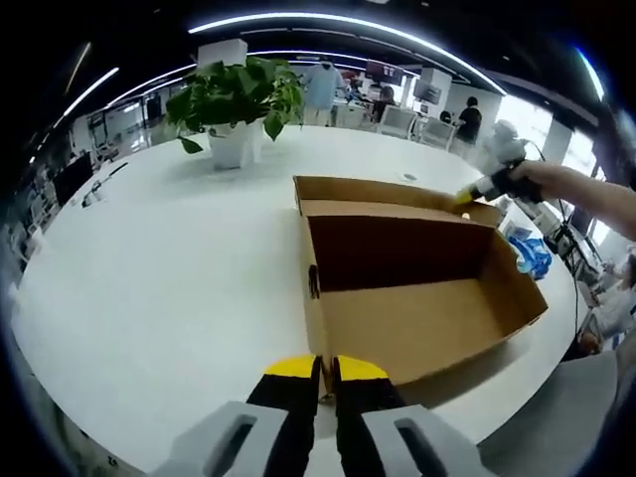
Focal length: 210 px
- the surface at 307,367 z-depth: 91mm.
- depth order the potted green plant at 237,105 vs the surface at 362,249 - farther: The potted green plant at 237,105.
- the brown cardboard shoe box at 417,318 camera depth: 223mm.
